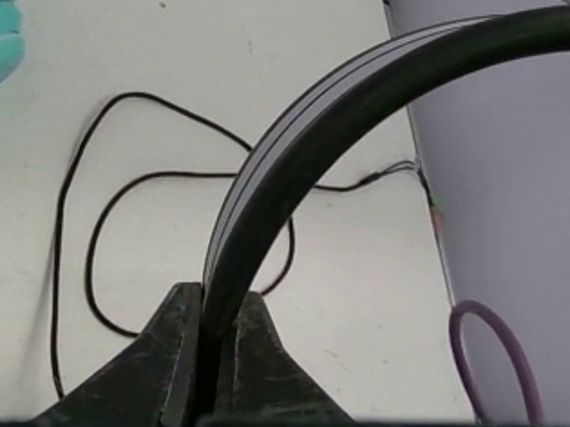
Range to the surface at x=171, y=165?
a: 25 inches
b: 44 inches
a
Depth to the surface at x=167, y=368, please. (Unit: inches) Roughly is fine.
4 inches
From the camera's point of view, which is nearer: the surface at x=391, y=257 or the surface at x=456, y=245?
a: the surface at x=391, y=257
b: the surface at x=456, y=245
a
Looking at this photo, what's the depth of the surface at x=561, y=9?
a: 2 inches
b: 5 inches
b
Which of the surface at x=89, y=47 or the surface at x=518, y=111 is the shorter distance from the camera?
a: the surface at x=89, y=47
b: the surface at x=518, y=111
a
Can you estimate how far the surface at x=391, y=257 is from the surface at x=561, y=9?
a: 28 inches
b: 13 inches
a
